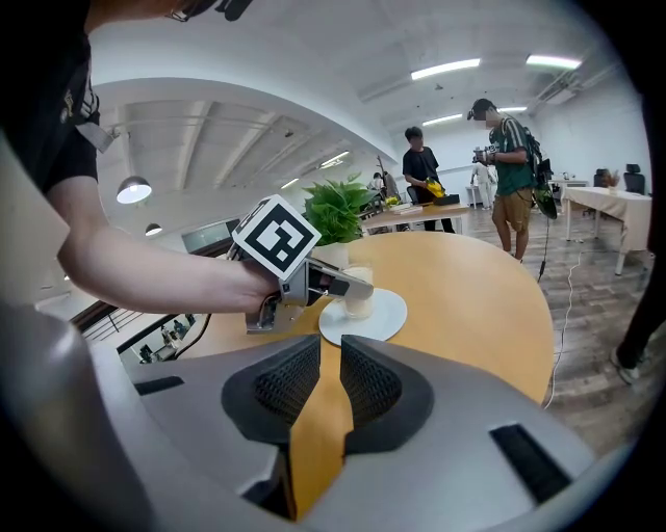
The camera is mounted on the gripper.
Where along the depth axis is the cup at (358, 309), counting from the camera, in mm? 248
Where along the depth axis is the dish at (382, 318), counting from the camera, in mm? 245
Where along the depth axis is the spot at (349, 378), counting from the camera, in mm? 93
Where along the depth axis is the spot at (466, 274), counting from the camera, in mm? 275
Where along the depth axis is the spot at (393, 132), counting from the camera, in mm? 4269
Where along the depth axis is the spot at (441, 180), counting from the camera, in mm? 4426
